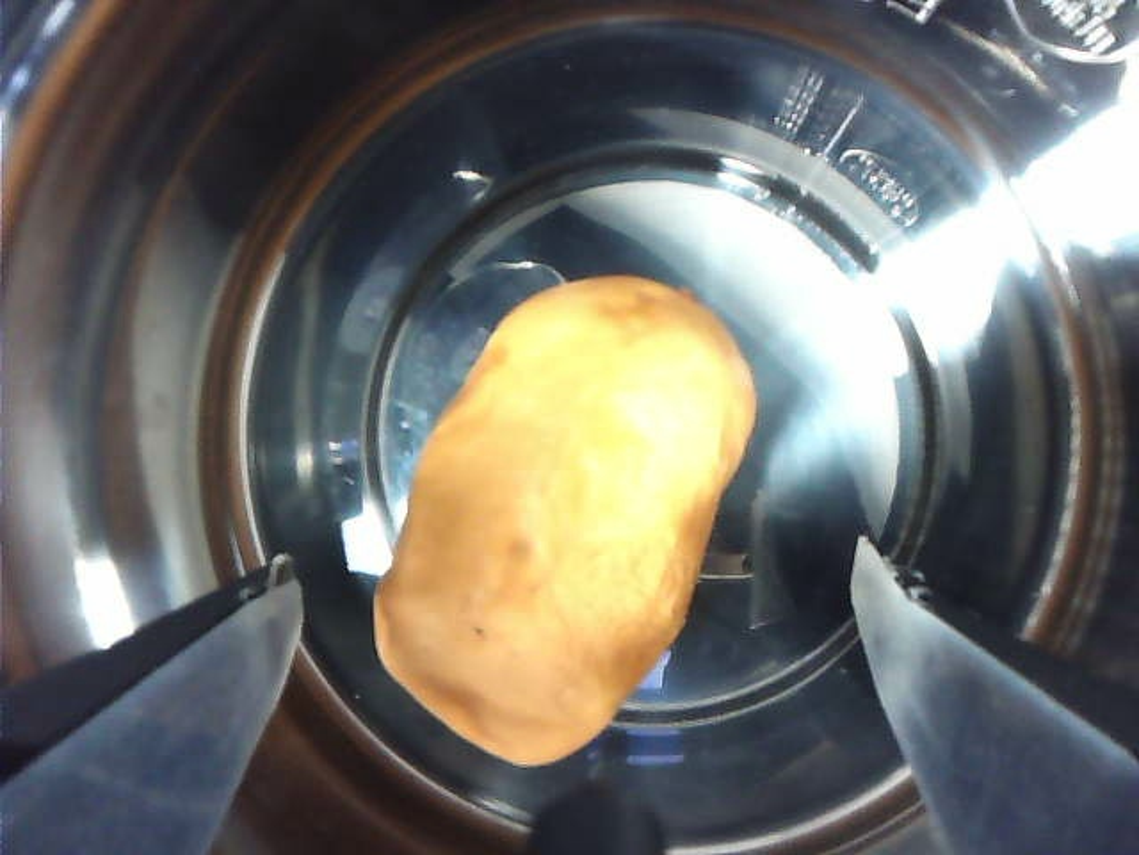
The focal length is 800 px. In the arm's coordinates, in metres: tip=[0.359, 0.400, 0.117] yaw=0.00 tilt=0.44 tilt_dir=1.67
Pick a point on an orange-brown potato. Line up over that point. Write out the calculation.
Orange-brown potato: pixel (572, 515)
Spot straight below the gripper: (583, 580)
Gap right in the image ~ -0.002 m
Gap up in the image ~ 0.011 m
Image right, in the arm's axes = (cos(yaw), sin(yaw)) = (cos(0.00), sin(0.00)) = (1.000, 0.000)
Image up, in the arm's axes = (-sin(yaw), cos(yaw)) = (0.000, 1.000)
Move = gap right * image right + gap up * image up = -0.002 * (1.000, 0.000) + 0.011 * (0.000, 1.000) = (-0.002, 0.011) m
New position = tip + move = (0.359, 0.400) + (-0.002, 0.011) = (0.357, 0.411) m
Length of the move = sqrt((-0.002)**2 + 0.011**2) = 0.011 m
Lined up before the move (within 0.02 m)? 0.011 < 0.02, so yes
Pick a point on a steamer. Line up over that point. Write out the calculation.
Steamer: pixel (161, 357)
Spot straight below the gripper: (583, 580)
Gap right in the image ~ -0.087 m
Gap up in the image ~ 0.040 m
Image right, in the arm's axes = (cos(yaw), sin(yaw)) = (cos(0.00), sin(0.00)) = (1.000, 0.000)
Image up, in the arm's axes = (-sin(yaw), cos(yaw)) = (0.000, 1.000)
Move = gap right * image right + gap up * image up = -0.087 * (1.000, 0.000) + 0.040 * (0.000, 1.000) = (-0.087, 0.040) m
New position = tip + move = (0.359, 0.400) + (-0.087, 0.040) = (0.272, 0.440) m
Length of the move = sqrt((-0.087)**2 + 0.040**2) = 0.096 m
Lined up before the move (within 0.02 m)? 0.096 >= 0.02, so no
